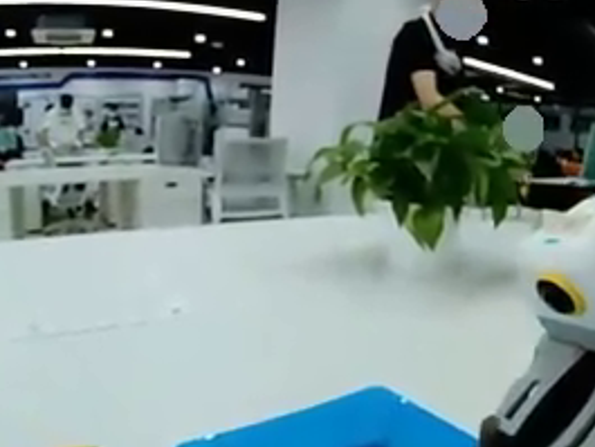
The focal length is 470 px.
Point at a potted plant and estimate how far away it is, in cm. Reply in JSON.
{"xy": [432, 162], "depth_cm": 72.2}
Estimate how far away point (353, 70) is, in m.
3.14
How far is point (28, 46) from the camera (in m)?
4.30
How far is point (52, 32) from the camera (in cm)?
429.8
